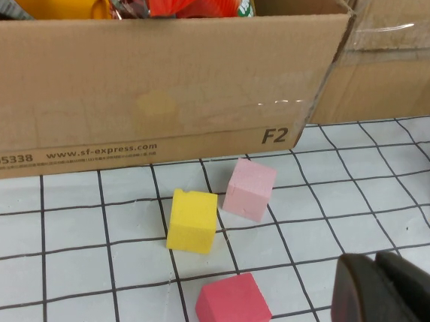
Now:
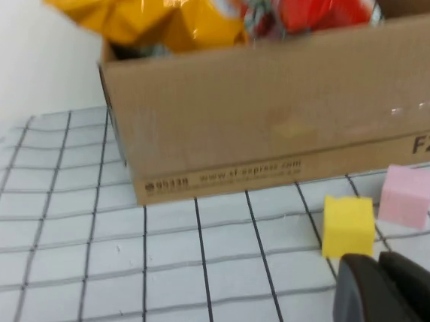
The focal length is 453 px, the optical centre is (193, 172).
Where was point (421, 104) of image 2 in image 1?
[276, 101]
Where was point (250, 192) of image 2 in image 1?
[103, 172]
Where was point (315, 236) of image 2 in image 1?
[162, 224]
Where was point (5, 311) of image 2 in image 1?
out of view
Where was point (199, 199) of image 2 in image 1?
[45, 176]
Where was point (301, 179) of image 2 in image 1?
[156, 160]
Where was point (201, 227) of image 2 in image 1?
[45, 210]
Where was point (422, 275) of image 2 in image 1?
on the gripper
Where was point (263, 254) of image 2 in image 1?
[108, 243]
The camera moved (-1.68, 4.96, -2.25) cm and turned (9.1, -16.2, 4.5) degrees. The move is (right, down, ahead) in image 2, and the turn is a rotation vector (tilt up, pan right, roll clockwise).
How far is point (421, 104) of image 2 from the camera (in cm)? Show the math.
Same point in image 1: (276, 101)
Lens distortion: small
Corrected for the turn = (276, 101) rotated by (-9.1, 16.2, -4.5) degrees = (414, 158)
Shift in y = 158 - 104 = 54 px
Pixels from centre = 158 - 172 = -14 px
Depth = (focal length * move down - pixels from centre * move ahead) / shift = (453 * 4.96 - (-14) * (-2.25)) / 54 = (2246.88 - 31.5) / 54 = 2215.38 / 54 = 41.0 cm
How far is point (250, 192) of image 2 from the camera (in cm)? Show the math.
Same point in image 1: (103, 172)
Lens distortion: small
Corrected for the turn = (103, 172) rotated by (-9.1, 16.2, -4.5) degrees = (235, 246)
Shift in y = 246 - 192 = 54 px
Pixels from centre = 246 - 172 = 74 px
Depth = (focal length * move down - pixels from centre * move ahead) / shift = (453 * 4.96 - 74 * (-2.25)) / 54 = (2246.88 - (-166.5)) / 54 = 2413.38 / 54 = 44.7 cm
